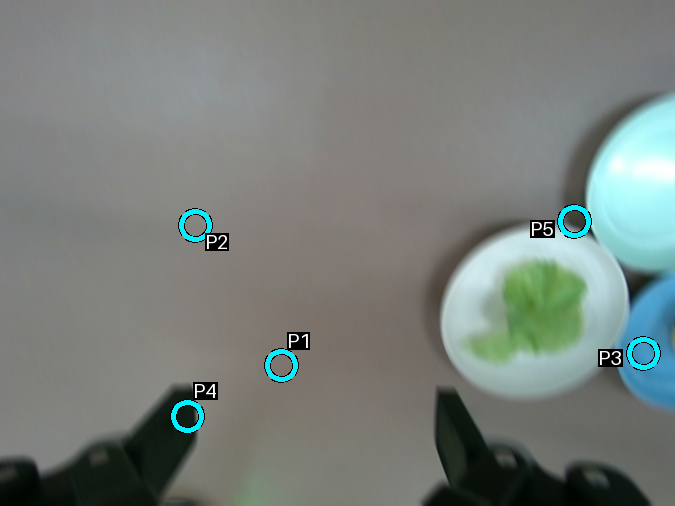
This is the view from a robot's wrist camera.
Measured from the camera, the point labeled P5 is 0.49 metres away.
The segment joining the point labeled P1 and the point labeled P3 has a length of 0.47 metres.
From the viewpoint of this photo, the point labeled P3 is 0.52 metres away.
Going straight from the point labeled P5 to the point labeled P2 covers 0.47 metres.
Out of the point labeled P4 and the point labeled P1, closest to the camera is the point labeled P4.
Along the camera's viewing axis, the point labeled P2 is 0.51 metres out.
